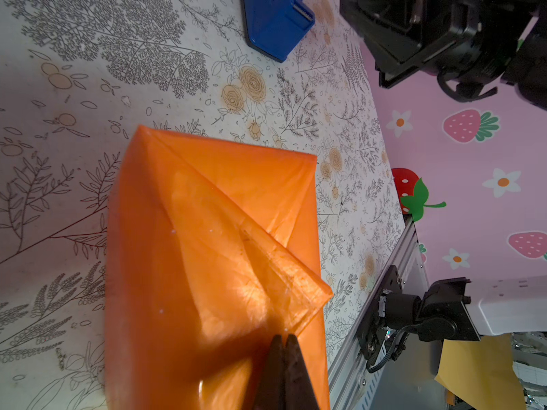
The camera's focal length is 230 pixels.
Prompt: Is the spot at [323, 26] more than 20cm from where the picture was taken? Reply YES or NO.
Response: YES

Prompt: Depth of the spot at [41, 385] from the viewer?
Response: Approx. 0.138m

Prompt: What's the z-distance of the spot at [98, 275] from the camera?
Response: Approx. 0.163m

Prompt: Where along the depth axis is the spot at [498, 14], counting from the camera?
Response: Approx. 0.232m

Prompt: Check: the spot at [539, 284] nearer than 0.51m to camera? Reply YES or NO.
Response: YES

